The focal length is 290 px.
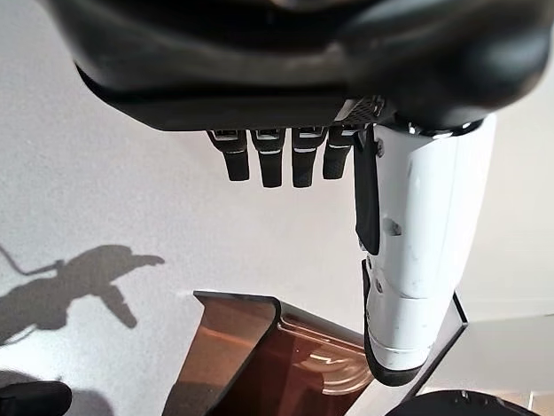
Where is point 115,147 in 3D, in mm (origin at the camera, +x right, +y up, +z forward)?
(-377, 141, 690)

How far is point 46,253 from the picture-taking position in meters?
0.56

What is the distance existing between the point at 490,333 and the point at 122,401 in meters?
1.43

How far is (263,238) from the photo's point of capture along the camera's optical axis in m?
0.87

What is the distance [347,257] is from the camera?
107.9cm

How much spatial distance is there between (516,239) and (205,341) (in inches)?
57.59

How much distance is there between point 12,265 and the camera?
0.53 m

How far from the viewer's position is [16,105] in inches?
23.50

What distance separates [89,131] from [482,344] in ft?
5.15

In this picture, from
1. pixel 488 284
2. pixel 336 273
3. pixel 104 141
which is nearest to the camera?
pixel 104 141

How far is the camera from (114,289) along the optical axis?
608 mm

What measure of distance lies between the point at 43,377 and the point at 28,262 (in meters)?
0.20

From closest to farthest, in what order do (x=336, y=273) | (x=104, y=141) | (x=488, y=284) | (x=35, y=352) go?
(x=35, y=352) → (x=104, y=141) → (x=336, y=273) → (x=488, y=284)

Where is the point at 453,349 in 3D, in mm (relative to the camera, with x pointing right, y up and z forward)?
(761, -607, 1222)

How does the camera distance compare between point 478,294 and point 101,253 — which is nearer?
point 101,253

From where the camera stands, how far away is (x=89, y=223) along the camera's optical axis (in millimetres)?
615

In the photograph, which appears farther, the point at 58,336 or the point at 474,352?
the point at 474,352

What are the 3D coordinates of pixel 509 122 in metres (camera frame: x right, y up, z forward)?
(1.100, 0.403, 1.320)

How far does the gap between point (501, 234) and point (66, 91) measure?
69.37 inches

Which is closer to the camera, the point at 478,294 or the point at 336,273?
the point at 336,273

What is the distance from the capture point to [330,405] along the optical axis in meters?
0.53

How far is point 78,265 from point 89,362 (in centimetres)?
18.1

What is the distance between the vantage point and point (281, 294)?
0.85 m
